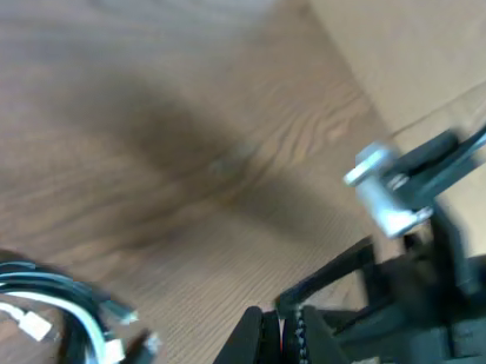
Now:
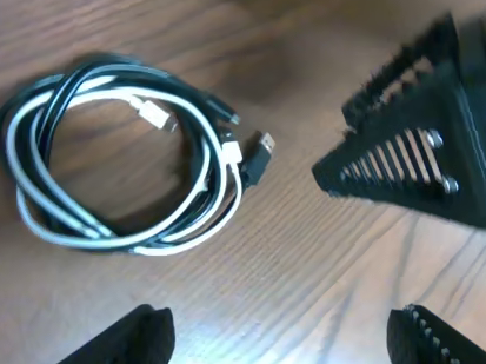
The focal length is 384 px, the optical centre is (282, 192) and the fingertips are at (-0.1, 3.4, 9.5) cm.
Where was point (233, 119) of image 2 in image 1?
[126, 320]
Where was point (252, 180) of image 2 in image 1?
out of view
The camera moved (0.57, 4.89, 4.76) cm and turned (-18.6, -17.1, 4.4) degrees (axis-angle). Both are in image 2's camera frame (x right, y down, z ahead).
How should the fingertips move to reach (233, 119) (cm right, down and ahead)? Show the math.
Match in image 1: (126, 320)
Lens distortion: small
With the camera's turn undone = (126, 320) rotated by (18.6, 17.1, -4.4) degrees = (258, 192)
Disparity in y = 192 - 119 = 73 px
Pixels from centre = 192 - 192 = 0 px
Depth = (focal length * move down - pixels from centre * move ahead) / disparity = (384 * 4.89 - 0 * 4.76) / 73 = (1877.76 - 0) / 73 = 1877.76 / 73 = 25.7 cm
Right of the camera = (x - centre x) * depth / focal length = (233 - 282) * 25.7 / 384 = -3.3 cm
Down from the camera = (y - centre y) * depth / focal length = (119 - 192) * 25.7 / 384 = -4.9 cm
Offset = (right, down, depth) - fingertips = (-3.3, -4.9, 25.7) - (-0.1, 3.4, 9.5) = (-3.2, -8.3, 16.2) cm
Would closing now pinch that exact spot? no
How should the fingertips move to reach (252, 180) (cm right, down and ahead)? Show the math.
Match in image 1: out of view, so can't triangulate
Depth by eye ~ 26.4 cm
Right of the camera = (x - centre x) * depth / focal length = (252 - 282) * 26.4 / 384 = -2.1 cm
Down from the camera = (y - centre y) * depth / focal length = (180 - 192) * 26.4 / 384 = -0.8 cm
Offset = (right, down, depth) - fingertips = (-2.1, -0.8, 26.4) - (-0.1, 3.4, 9.5) = (-2.0, -4.2, 16.9) cm
Would closing now pinch that exact spot? no
